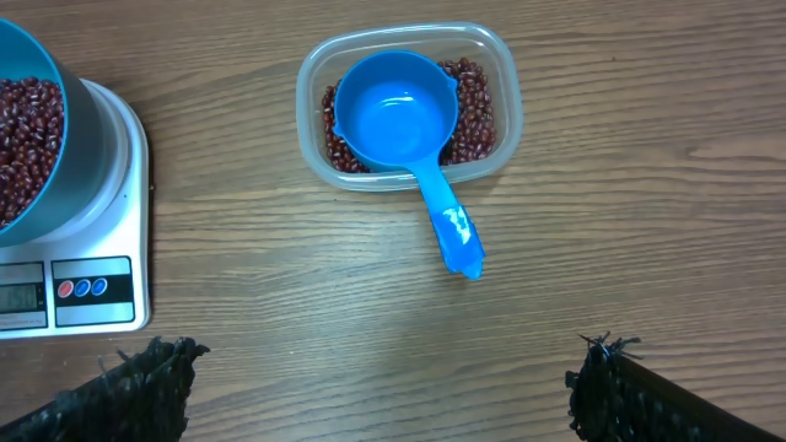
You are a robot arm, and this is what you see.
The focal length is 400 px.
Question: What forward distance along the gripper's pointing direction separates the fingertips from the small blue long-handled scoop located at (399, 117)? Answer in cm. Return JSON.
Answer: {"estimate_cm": 26}

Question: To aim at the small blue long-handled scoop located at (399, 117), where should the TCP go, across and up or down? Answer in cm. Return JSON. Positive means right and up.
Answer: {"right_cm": 1, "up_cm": 1}

